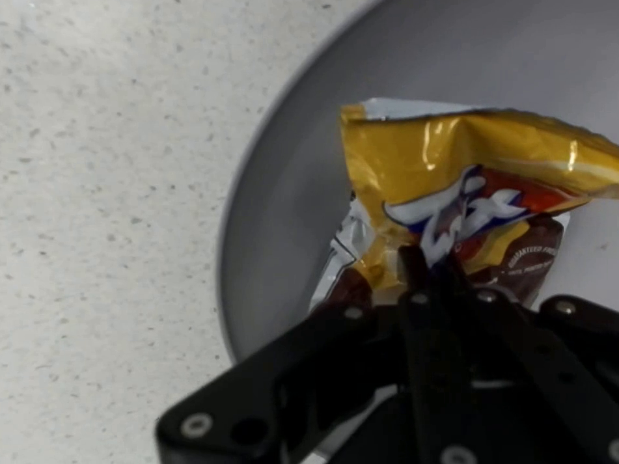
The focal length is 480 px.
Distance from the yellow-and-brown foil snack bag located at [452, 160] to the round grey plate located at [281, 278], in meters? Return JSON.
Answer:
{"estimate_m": 0.095}
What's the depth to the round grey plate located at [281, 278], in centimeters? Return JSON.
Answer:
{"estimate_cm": 20.1}
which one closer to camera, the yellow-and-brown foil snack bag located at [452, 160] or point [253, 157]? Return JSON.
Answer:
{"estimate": "yellow-and-brown foil snack bag located at [452, 160]"}
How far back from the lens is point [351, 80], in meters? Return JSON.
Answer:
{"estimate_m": 0.167}
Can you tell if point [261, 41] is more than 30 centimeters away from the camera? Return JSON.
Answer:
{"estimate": false}
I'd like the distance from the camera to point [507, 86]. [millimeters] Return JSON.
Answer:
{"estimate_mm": 173}
